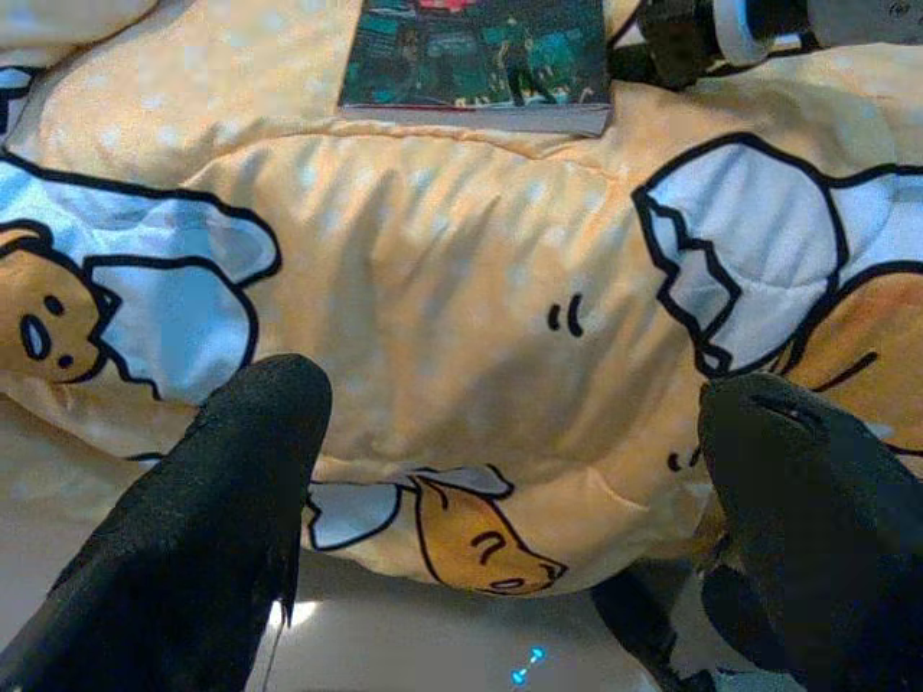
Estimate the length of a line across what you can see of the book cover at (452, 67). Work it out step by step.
Actual size ~ 13.7 cm
Opposite edges: (348, 67), (604, 67)
Size in the image = 604 - 348 = 256 px
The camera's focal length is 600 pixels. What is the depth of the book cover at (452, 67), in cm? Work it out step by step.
Depth = focal length * actual size / size in the image = 600 * 13.7 / 256 = 32.1 cm
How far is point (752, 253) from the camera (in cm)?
28.3
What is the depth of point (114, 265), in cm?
30.6
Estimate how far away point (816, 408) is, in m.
0.079
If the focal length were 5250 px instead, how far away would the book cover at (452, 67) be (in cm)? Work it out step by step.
Depth = focal length * actual size / size in the image = 5250 * 13.7 / 256 = 281.0 cm
